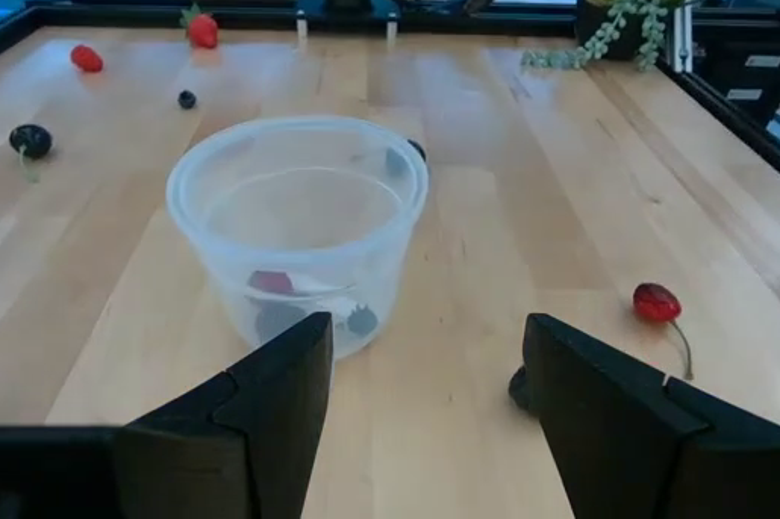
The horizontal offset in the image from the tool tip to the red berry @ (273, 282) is 51 mm to the left.
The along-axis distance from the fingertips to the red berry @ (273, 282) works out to 65 mm.
